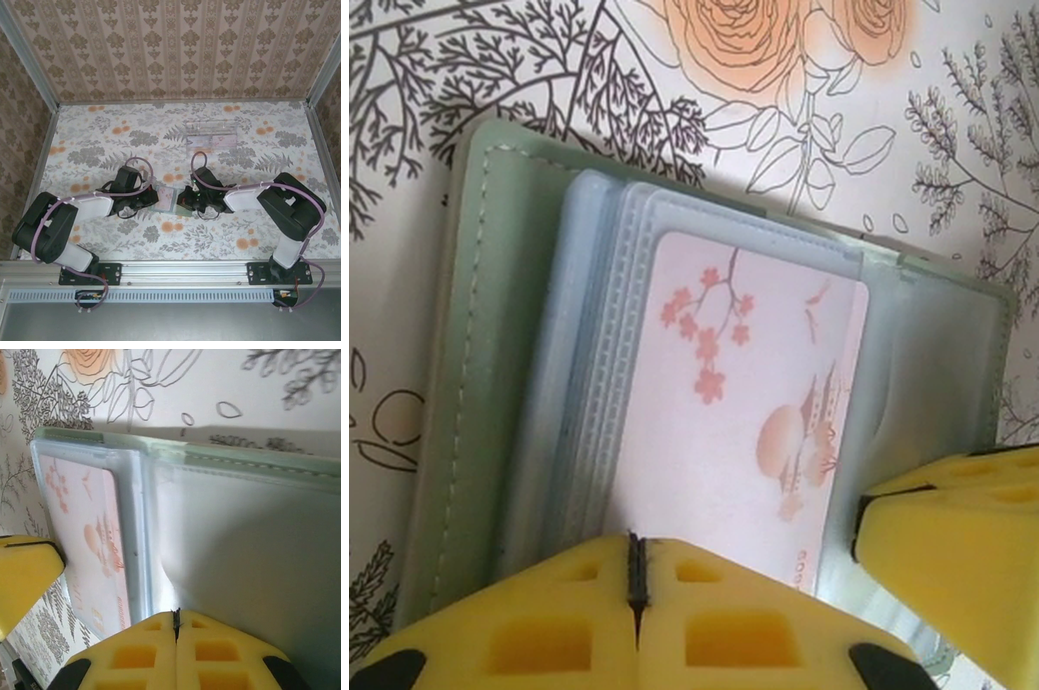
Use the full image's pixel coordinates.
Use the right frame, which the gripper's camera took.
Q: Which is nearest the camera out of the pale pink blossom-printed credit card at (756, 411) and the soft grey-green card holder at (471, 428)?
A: soft grey-green card holder
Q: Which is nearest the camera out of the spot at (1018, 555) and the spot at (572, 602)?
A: spot at (572, 602)
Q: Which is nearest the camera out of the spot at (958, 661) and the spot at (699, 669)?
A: spot at (699, 669)
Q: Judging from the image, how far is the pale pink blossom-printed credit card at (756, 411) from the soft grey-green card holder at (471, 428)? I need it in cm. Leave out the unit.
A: 4.8
